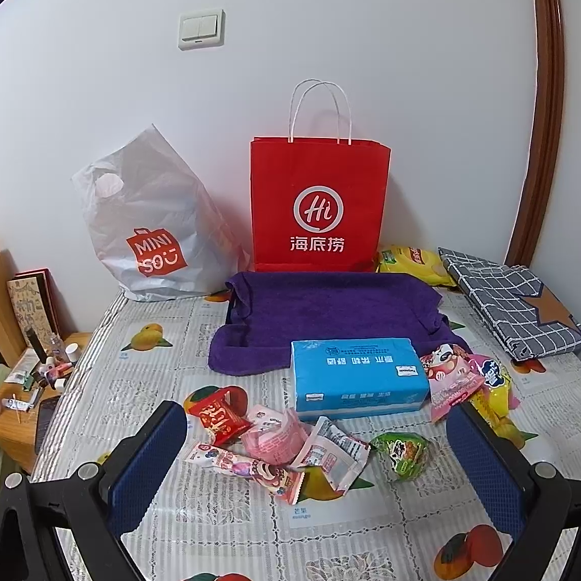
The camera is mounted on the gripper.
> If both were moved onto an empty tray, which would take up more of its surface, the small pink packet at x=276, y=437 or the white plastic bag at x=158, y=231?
the white plastic bag
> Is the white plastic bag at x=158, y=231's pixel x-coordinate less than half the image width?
yes
